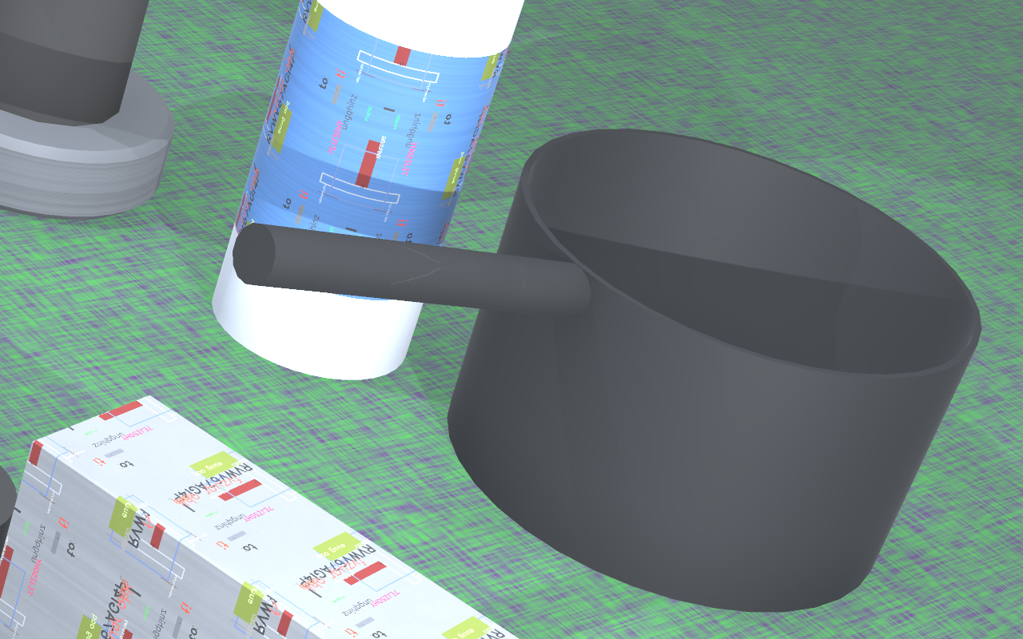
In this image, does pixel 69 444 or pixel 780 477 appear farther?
pixel 780 477

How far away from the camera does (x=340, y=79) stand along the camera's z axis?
115.8 cm

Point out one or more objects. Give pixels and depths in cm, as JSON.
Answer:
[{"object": "pot", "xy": [662, 401], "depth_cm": 110.8}]

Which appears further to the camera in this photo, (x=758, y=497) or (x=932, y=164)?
(x=932, y=164)

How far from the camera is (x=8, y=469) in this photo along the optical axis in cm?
108.1

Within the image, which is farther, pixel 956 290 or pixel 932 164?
pixel 932 164

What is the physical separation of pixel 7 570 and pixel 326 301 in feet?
0.92

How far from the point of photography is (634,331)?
1103mm

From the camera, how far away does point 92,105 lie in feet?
4.18

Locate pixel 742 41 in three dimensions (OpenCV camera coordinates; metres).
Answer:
(0.140, -0.169, 1.736)

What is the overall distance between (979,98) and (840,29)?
0.327ft

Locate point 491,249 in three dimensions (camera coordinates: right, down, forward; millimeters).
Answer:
(-9, -34, 1376)

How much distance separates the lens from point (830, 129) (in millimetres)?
1652

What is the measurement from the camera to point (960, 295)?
47.67 inches

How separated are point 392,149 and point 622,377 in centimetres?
14.1

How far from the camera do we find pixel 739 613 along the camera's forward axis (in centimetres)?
115.2

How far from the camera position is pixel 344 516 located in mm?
1125

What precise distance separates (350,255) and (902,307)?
32.6 centimetres
